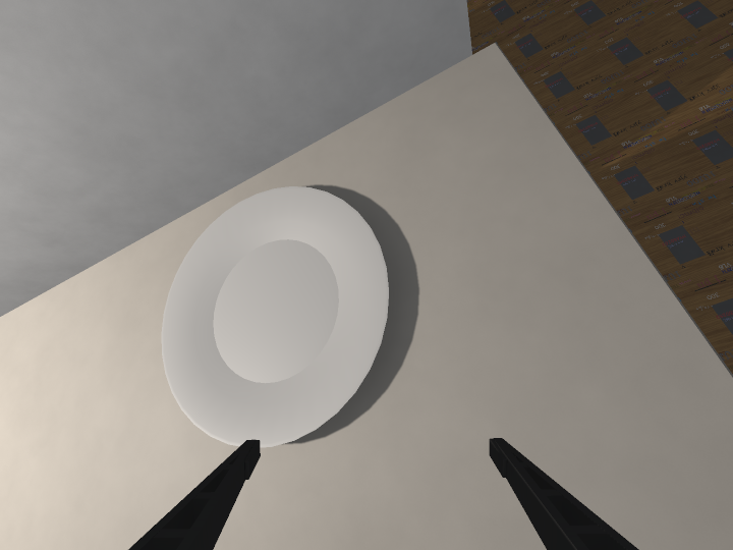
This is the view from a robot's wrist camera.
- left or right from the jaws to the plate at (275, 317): left
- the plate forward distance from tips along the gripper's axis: 20.8 centimeters
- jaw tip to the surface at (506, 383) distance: 15.9 centimeters
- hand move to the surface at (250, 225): 12.5 centimeters left / 10.4 centimeters up / 25.2 centimeters forward
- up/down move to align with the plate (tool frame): 1.3 centimeters up
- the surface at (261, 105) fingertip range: 45.0 centimeters
